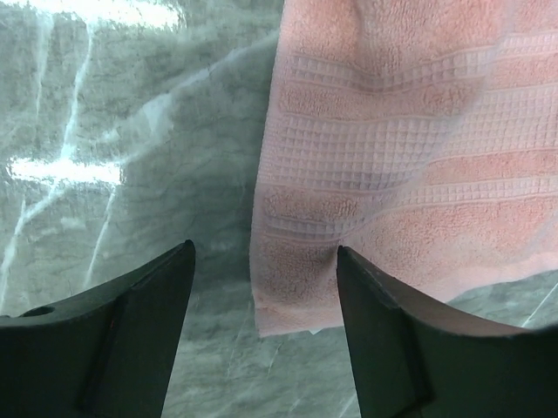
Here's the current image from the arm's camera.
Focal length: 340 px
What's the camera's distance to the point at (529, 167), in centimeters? 16.8 centimeters, roughly.
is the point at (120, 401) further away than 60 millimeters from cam Yes.
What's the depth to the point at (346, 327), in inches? 5.1 inches, roughly.
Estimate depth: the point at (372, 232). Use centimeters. About 15.9 centimeters from the camera.
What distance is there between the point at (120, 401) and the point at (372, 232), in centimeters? The distance is about 11.8 centimeters.
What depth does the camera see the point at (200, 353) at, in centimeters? Approximately 17.7 centimeters.
